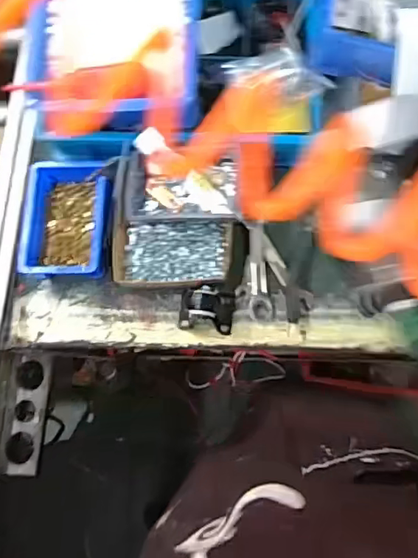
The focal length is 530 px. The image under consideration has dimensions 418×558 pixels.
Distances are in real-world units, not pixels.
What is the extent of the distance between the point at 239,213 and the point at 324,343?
197 millimetres

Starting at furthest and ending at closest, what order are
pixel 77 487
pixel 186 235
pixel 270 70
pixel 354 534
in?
1. pixel 77 487
2. pixel 186 235
3. pixel 270 70
4. pixel 354 534

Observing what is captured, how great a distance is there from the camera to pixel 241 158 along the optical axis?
659 mm

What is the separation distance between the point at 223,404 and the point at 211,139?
31.92 inches

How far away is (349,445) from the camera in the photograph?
1.564ft

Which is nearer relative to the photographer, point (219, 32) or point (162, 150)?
point (162, 150)

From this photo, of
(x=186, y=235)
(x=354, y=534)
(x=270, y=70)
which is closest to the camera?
(x=354, y=534)

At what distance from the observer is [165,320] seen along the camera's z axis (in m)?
0.703

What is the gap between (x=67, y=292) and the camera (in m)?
0.716

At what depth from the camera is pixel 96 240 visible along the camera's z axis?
2.179ft

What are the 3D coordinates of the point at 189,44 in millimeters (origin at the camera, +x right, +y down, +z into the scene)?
(-25, -290, 608)

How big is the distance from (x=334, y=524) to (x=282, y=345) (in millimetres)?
397

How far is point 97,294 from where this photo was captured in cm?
71.4

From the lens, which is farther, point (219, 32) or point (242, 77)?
point (219, 32)

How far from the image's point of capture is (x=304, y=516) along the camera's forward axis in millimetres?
293

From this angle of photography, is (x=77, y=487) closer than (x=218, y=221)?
No

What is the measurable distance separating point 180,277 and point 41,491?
0.733m

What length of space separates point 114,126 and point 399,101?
35.5 centimetres

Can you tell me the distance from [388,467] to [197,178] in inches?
15.29

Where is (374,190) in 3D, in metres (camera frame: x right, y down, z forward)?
(0.223, -0.123, 0.692)

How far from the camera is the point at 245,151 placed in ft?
2.158

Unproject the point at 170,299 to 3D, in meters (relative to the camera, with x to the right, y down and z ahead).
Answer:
(-0.050, 0.020, 0.710)

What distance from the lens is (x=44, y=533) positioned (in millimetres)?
1177
